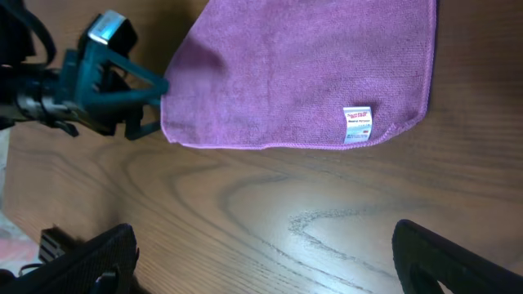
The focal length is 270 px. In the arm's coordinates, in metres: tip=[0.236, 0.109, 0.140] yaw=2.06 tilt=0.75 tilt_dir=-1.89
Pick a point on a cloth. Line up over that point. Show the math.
Cloth: at (280, 61)
Going straight down, the gripper lands at: (358, 200)
Gap right in the image ≈ -0.070 m
Gap up in the image ≈ 0.136 m
Image right, in the arm's axes = (cos(yaw), sin(yaw)) = (cos(2.06), sin(2.06)) = (-0.470, 0.883)
Image up, in the arm's axes = (-sin(yaw), cos(yaw)) = (-0.883, -0.470)
Move = gap right × image right + gap up × image up = -0.070 × (-0.470, 0.883) + 0.136 × (-0.883, -0.470) = (-0.087, -0.126) m
Goal = tip + move = (0.236, 0.109) + (-0.087, -0.126) = (0.149, -0.017) m
Distance to move = √((-0.087)² + (-0.126)²) = 0.153 m
Lined up to begin with (within 0.02 m)? 0.153 ≥ 0.02, so no
